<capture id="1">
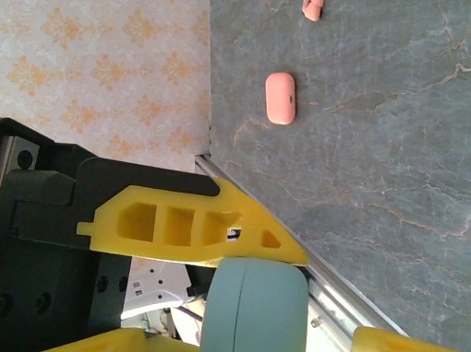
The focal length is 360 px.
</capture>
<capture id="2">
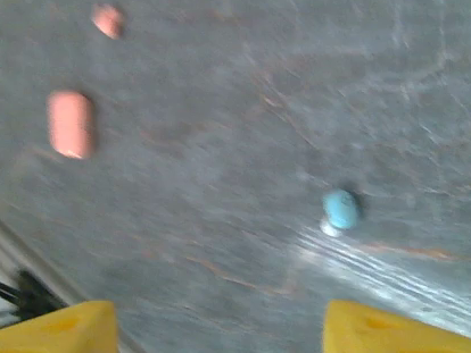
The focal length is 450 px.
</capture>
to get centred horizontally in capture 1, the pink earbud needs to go left.
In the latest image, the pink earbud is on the left.
